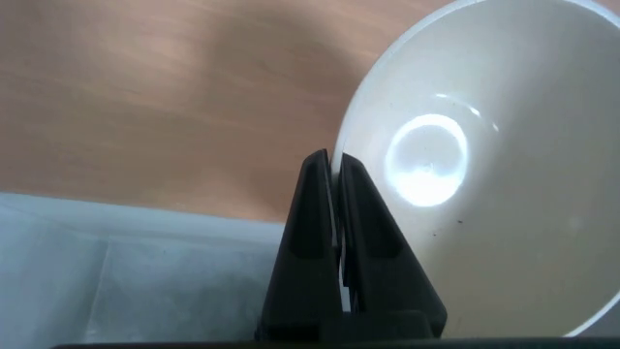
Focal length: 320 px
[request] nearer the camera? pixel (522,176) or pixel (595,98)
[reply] pixel (595,98)
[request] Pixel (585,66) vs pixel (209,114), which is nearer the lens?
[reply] pixel (585,66)
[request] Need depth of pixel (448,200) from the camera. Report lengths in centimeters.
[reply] 17.7
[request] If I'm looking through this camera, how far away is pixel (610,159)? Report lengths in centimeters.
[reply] 14.5
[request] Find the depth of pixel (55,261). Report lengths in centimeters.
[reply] 54.6
